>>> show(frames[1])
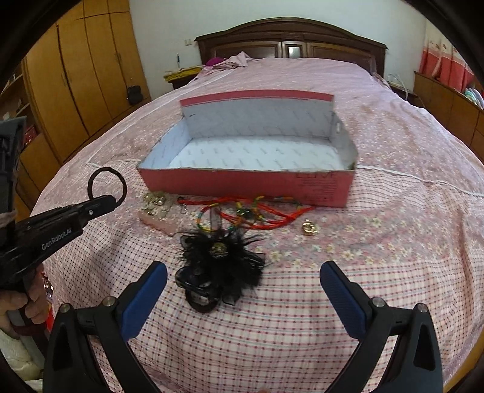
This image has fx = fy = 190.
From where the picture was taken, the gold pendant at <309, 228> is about 17.8 centimetres away.
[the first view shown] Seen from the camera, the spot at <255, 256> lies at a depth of 14.3 centimetres.
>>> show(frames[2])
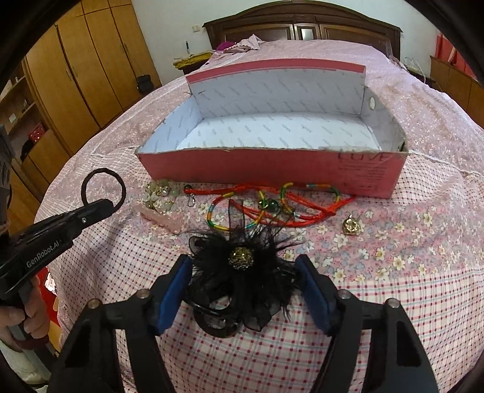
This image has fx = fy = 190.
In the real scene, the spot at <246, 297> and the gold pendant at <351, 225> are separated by 9.4 centimetres, point to point.
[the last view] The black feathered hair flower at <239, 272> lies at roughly 10.3 centimetres from the camera.
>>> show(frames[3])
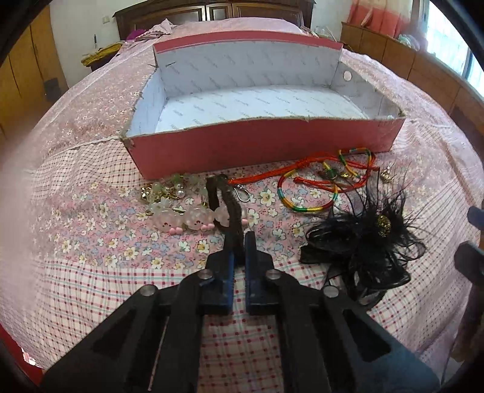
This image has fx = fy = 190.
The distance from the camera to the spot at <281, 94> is 22.3 centimetres.
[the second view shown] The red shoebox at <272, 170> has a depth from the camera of 14.5 centimetres.
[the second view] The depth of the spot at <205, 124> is 28.3 centimetres.
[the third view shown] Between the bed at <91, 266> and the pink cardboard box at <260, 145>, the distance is 15.5 centimetres.
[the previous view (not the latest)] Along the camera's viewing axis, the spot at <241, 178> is 16.6 centimetres out.
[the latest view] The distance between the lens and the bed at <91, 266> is 9.4 centimetres.
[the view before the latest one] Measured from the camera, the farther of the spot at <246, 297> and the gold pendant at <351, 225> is the gold pendant at <351, 225>.
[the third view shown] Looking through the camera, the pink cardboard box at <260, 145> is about 13.1 centimetres away.
